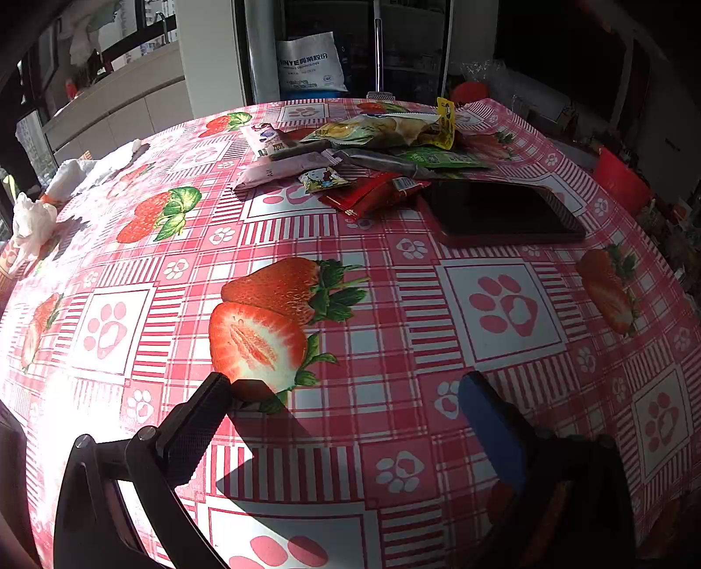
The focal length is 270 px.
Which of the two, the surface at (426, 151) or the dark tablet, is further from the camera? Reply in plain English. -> Seen from the camera, of the surface at (426, 151) and the dark tablet the further one is the surface at (426, 151).
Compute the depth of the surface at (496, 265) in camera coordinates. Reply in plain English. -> The surface at (496, 265) is at a depth of 15.2 cm.
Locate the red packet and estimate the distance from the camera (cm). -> (373, 195), 16.9 cm
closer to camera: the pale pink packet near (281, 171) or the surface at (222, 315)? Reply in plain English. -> Between the pale pink packet near (281, 171) and the surface at (222, 315), the lens is nearest to the surface at (222, 315).
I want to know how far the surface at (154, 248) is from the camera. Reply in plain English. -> The surface at (154, 248) has a depth from the camera of 16.7 cm.
